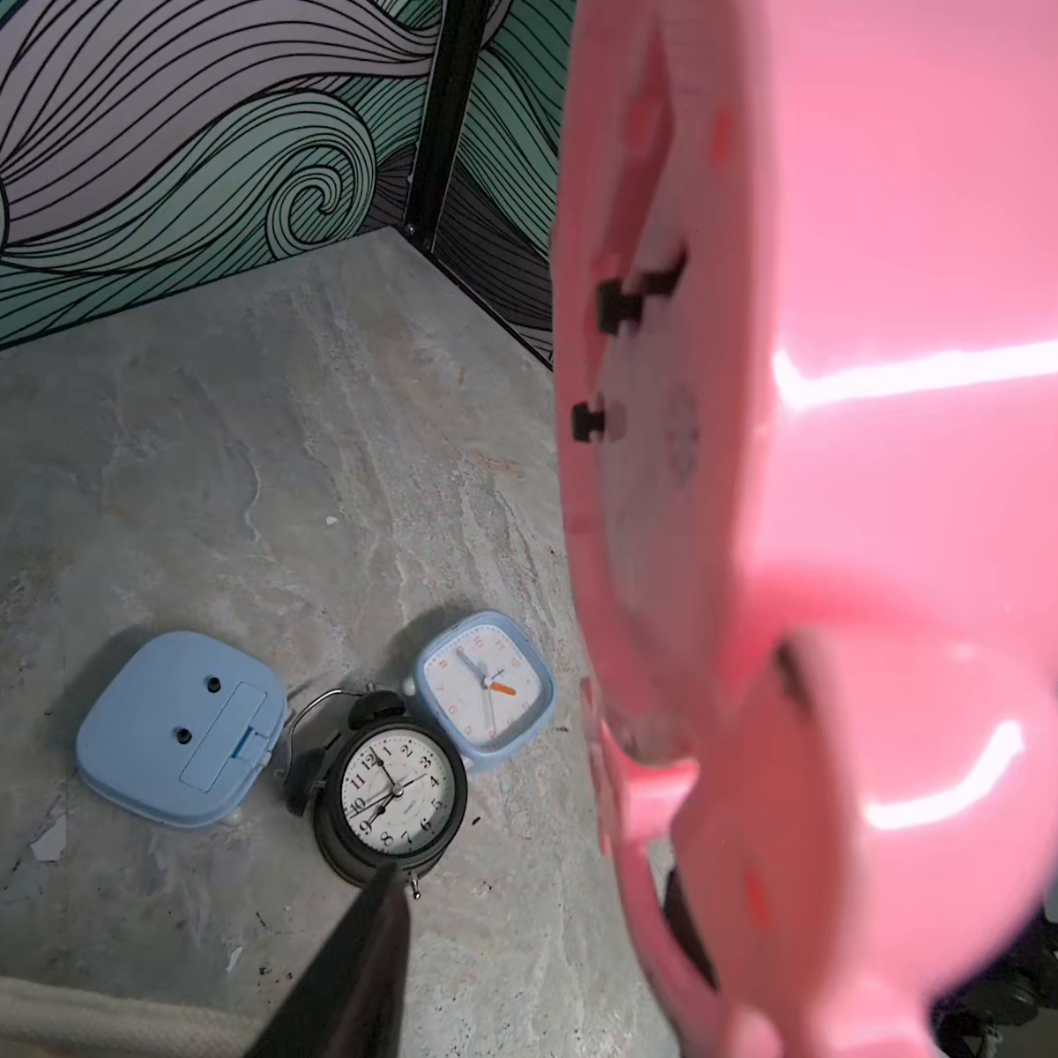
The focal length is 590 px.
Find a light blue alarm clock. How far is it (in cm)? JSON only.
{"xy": [484, 689], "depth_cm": 42.2}
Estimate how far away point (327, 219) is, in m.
0.638
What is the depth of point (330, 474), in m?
0.491
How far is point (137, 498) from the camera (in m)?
0.422
